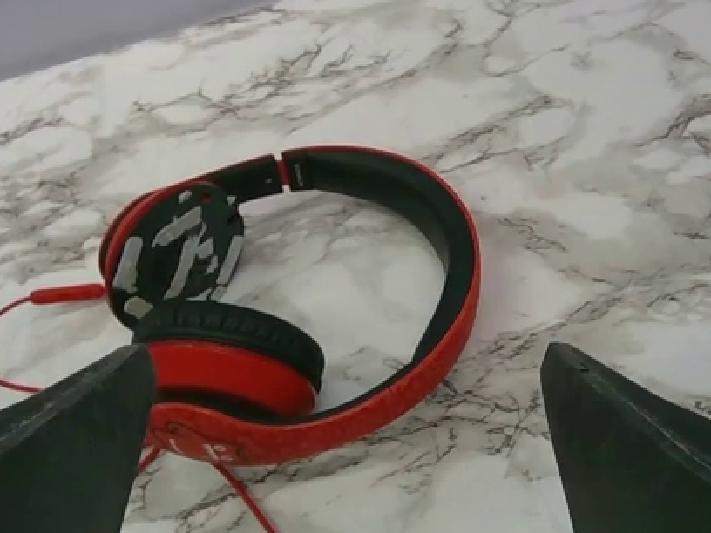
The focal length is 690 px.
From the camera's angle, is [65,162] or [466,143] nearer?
[466,143]

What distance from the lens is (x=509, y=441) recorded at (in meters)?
0.312

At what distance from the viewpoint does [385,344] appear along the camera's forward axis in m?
0.356

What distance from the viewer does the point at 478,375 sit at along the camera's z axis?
334mm

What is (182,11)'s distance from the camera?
567 millimetres

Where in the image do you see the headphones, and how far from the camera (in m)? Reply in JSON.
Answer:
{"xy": [318, 305], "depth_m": 0.381}

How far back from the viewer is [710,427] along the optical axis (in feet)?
0.309

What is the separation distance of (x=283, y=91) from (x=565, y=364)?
15.73 inches

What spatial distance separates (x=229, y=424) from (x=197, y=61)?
350 millimetres

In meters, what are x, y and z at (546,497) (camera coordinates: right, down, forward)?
(0.083, 0.100, 0.294)

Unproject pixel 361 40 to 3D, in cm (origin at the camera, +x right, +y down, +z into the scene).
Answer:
(0.5, -16.5, 50.2)

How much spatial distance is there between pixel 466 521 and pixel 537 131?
0.234m

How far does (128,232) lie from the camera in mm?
326

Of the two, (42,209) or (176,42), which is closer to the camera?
(42,209)

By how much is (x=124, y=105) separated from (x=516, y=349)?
0.362 meters

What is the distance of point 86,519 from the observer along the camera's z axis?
4.53 inches

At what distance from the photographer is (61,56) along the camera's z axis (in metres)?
0.589

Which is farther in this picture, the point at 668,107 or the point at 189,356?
the point at 668,107
